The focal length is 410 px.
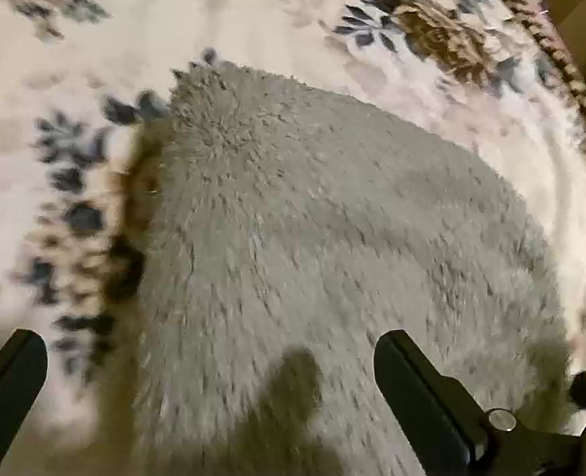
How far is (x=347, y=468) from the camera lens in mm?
153

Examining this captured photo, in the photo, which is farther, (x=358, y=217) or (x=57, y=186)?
(x=57, y=186)

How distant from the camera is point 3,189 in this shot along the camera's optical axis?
0.231 meters

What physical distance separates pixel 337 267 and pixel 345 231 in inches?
0.78

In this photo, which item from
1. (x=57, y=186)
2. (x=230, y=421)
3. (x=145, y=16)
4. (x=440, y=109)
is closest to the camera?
(x=230, y=421)

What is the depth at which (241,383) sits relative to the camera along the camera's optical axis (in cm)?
15.9

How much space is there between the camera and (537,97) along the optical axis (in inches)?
18.65

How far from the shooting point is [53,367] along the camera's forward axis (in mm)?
213

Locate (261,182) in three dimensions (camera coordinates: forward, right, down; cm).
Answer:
(20.2, -1.6, -2.7)

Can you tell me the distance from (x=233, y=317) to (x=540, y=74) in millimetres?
595

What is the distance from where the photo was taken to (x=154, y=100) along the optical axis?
29.1 cm

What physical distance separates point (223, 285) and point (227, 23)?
0.276m

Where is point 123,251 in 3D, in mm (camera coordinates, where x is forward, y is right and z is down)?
(250, -109, 10)

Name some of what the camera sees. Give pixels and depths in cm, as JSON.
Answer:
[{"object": "gray fluffy pillow", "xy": [311, 293], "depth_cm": 18.4}]

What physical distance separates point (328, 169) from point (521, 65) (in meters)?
0.474

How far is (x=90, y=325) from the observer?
22.9 centimetres

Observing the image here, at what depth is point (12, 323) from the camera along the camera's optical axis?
0.691 ft

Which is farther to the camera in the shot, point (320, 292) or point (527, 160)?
point (527, 160)
